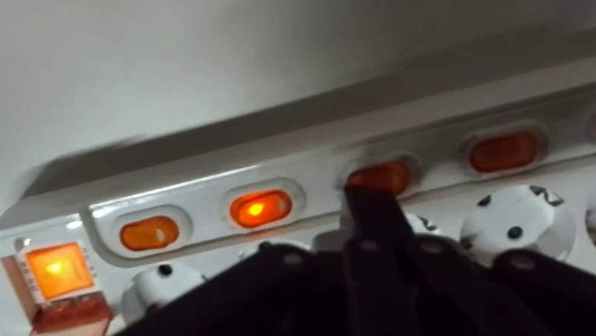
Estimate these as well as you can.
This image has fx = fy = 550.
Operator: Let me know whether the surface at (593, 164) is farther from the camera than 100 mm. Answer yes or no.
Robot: yes
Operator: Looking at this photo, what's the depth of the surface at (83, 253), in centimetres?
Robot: That's 20.2 cm.
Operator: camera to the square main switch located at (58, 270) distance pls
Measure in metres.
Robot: That's 0.204 m.
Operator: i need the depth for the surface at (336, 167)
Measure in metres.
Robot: It's 0.190 m away.
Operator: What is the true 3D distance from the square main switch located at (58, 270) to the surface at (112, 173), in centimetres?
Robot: About 4.5 cm, straight-line.
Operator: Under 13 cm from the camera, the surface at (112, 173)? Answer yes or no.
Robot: no
